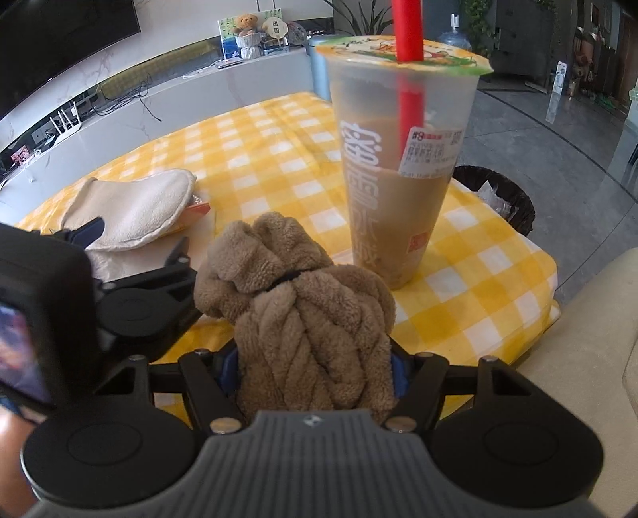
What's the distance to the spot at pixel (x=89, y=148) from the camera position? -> Approx. 115.9 centimetres
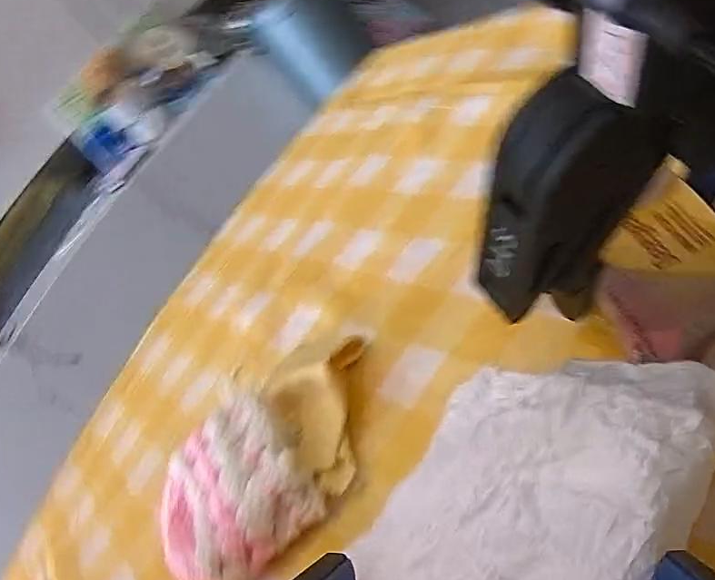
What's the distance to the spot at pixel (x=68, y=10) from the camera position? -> Approx. 161.0 centimetres
